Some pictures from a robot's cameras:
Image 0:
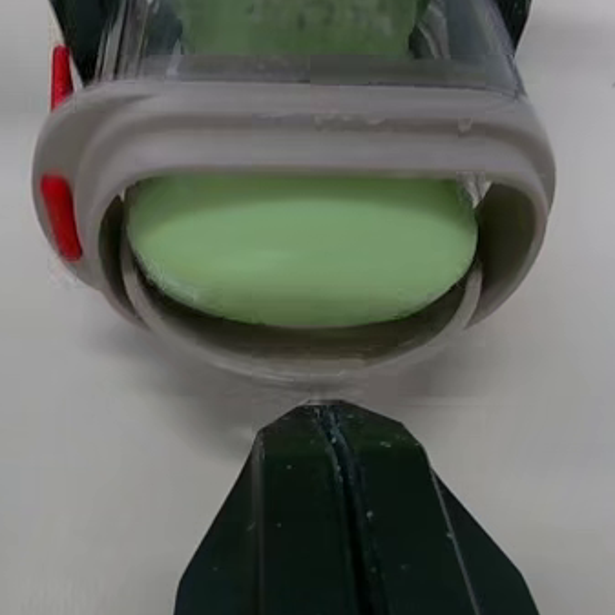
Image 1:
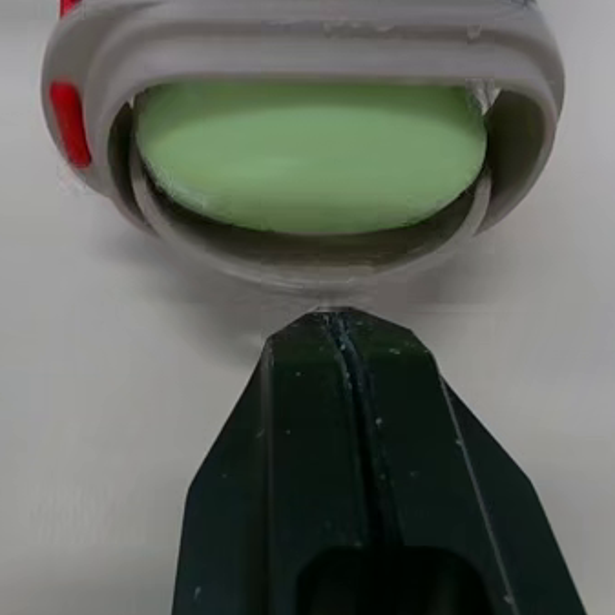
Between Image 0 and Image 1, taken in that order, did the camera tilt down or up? down
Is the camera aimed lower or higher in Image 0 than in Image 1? higher
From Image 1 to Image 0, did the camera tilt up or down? up
